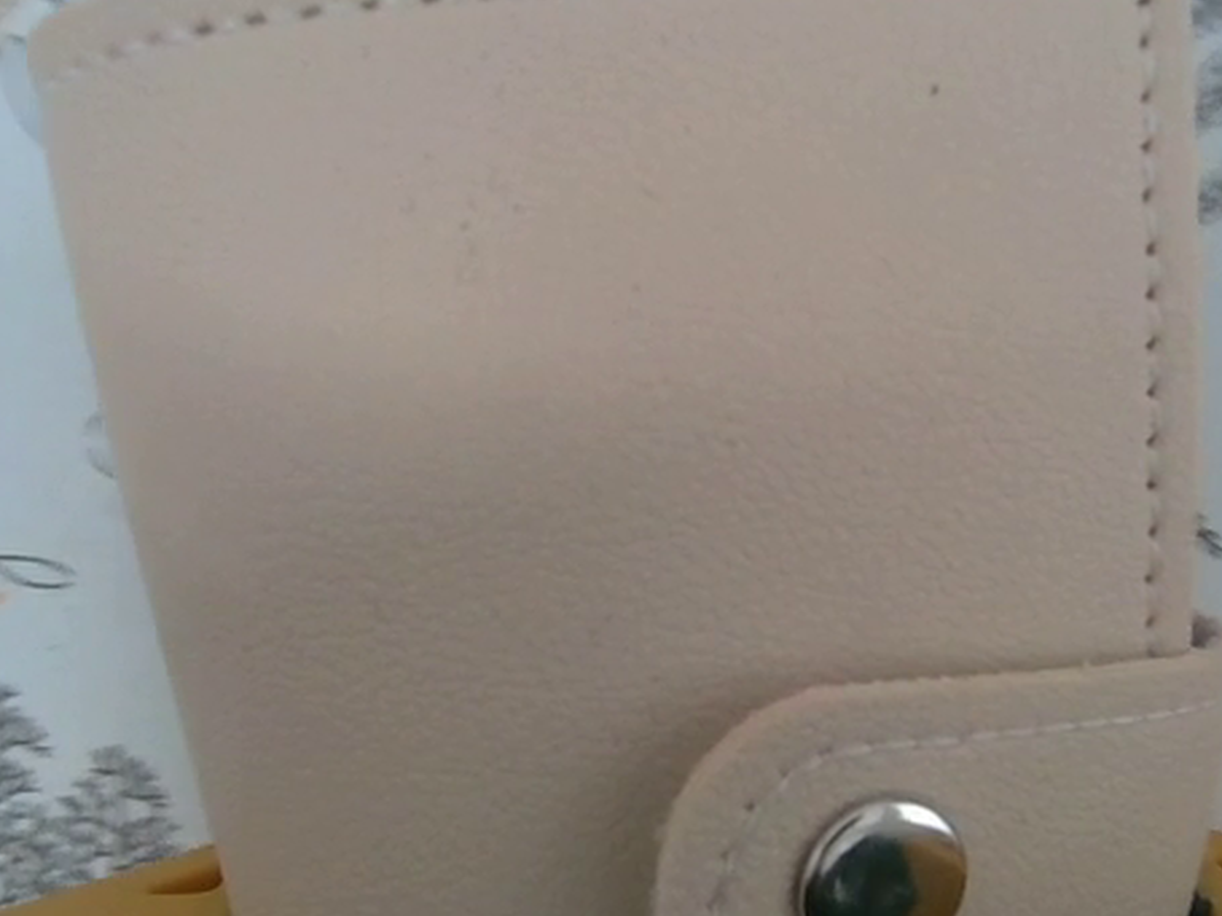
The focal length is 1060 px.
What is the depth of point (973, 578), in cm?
6.2
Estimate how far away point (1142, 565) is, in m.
0.064
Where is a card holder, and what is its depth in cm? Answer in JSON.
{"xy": [635, 444], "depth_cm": 5.8}
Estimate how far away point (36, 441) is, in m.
0.092
